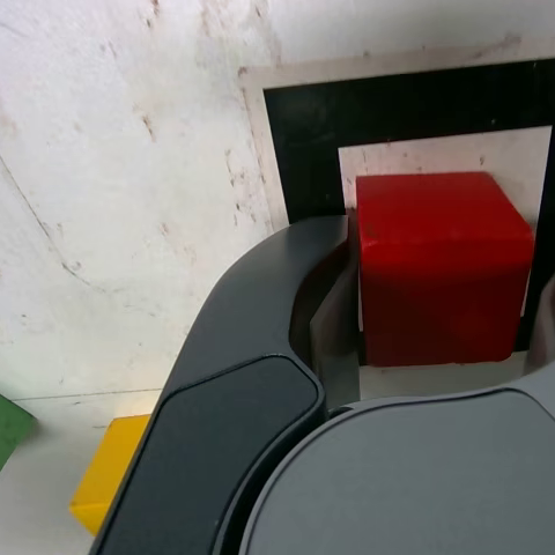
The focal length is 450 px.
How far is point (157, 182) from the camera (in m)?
0.135
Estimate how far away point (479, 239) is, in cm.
10.2
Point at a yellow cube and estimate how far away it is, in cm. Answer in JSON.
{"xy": [104, 474], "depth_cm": 17.3}
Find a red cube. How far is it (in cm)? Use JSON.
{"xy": [445, 243], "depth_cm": 10.2}
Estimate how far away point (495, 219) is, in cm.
10.9
